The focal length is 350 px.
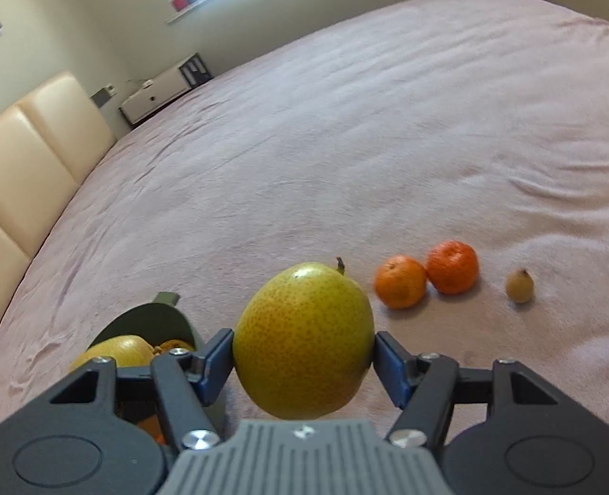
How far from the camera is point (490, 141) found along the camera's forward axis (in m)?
0.40

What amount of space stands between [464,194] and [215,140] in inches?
26.42

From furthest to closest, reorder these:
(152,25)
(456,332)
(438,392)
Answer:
(152,25), (456,332), (438,392)

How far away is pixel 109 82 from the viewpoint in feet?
6.08

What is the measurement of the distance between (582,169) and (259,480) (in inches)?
16.78

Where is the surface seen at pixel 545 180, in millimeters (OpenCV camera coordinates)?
(263, -74, 317)

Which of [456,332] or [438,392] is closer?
[438,392]

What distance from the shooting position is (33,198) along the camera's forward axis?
1093 mm

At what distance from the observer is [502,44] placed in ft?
1.95

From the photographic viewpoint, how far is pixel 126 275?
58.7 cm

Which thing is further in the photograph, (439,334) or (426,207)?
(426,207)

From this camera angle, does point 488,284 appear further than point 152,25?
No

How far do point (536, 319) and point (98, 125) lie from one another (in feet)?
6.44

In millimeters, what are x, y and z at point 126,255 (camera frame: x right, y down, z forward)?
(-354, 16, 643)

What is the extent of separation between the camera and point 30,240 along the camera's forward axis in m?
1.04

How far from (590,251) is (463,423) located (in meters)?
0.20

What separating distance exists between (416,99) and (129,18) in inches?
89.61

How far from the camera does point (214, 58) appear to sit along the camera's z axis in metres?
2.06

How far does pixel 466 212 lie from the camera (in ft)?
1.12

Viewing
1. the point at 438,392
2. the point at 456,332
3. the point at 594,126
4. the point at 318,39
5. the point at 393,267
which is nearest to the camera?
the point at 438,392

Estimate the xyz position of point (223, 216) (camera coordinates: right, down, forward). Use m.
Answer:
(-0.132, -0.051, 0.571)

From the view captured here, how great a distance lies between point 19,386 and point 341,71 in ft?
3.46

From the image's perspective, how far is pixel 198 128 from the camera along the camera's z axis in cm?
101.0
